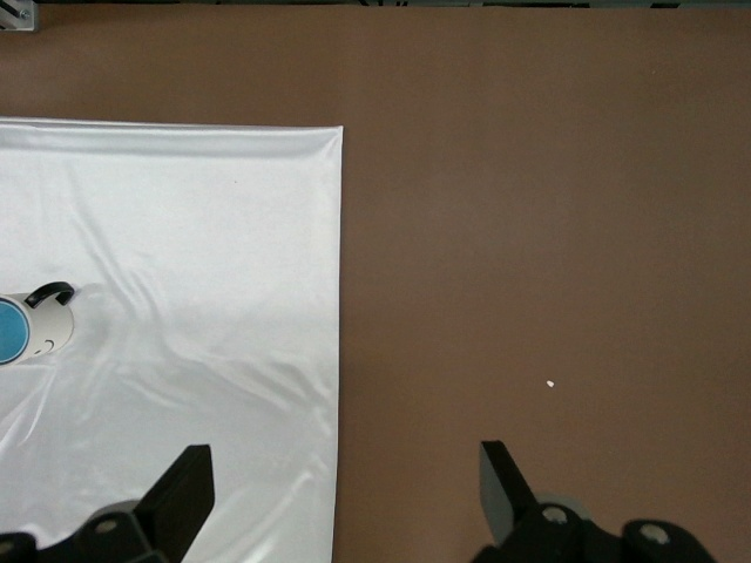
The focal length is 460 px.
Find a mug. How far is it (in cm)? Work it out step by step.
Pixel: (46, 323)
Edges: (37, 289), (37, 355)
Span in the image = 355 − 289 = 66 px
Physical span ≈ 8.7 cm
Depth = focal length × physical span ÷ span in the image = 460 × 8.7 ÷ 66 = 60.6 cm
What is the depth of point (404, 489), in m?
0.661
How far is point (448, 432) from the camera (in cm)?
65.5
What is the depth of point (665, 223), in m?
0.635
